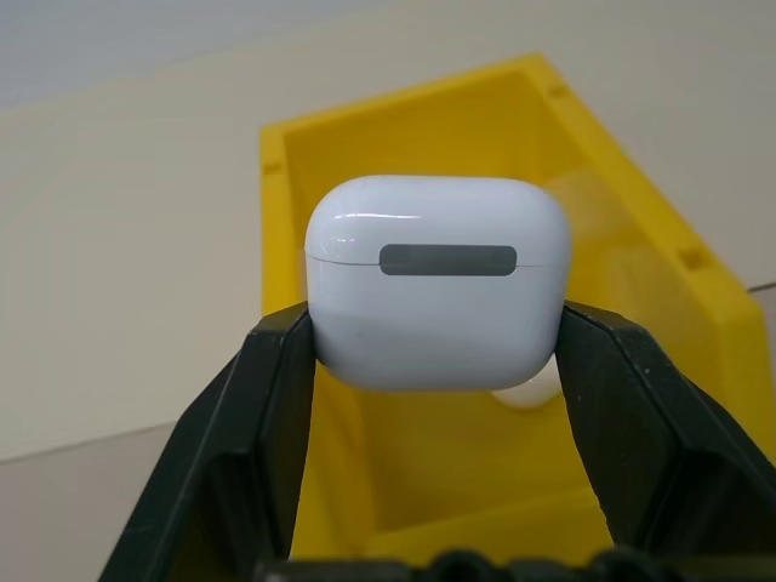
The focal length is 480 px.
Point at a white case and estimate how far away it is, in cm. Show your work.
Position in the image: (437, 278)
Edge pixels: (307, 283), (566, 283)
Size in pixels = 566 − 307 = 259 px
Real size ≈ 4.8 cm
Depth = focal length × real size ÷ size in pixels = 480 × 4.8 ÷ 259 = 8.9 cm
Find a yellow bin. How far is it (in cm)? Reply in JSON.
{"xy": [680, 303], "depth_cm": 11.4}
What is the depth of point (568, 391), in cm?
9.1
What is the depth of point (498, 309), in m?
0.087
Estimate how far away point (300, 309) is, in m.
0.095
